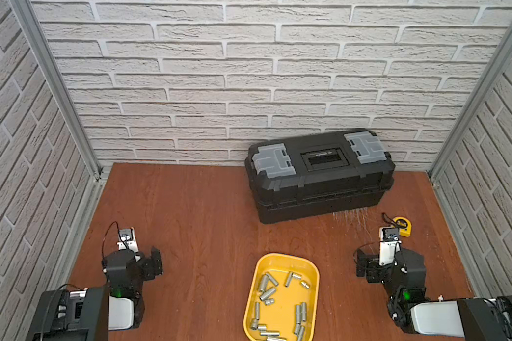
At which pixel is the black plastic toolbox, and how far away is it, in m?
(298, 179), 0.974 m
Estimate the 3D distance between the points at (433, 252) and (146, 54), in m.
0.980
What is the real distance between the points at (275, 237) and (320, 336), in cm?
30.9
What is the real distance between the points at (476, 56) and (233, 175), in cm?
77.6
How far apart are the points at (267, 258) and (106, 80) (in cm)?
67.5
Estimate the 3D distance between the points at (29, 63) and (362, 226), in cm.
101.7
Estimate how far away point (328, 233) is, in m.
1.074
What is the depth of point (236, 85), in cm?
102.4
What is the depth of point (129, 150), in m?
1.210
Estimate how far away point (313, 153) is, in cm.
103.6
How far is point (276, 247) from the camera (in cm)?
104.6
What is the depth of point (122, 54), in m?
0.949
